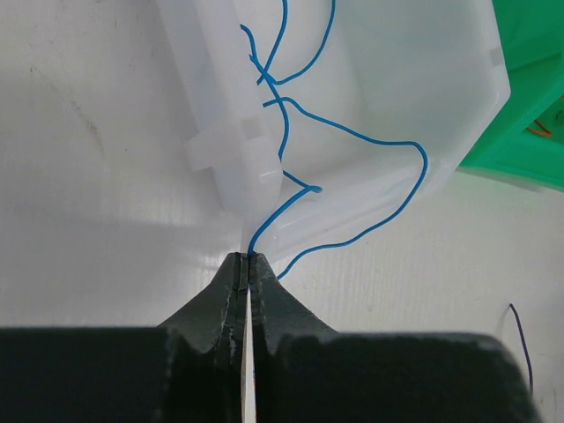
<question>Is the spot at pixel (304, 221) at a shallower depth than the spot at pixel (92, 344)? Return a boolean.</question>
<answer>false</answer>
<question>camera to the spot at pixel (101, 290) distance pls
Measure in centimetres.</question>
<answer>17.0 cm</answer>
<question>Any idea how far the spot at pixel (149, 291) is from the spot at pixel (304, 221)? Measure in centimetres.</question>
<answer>8.1 cm</answer>
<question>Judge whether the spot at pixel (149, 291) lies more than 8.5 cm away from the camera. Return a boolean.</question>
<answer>true</answer>
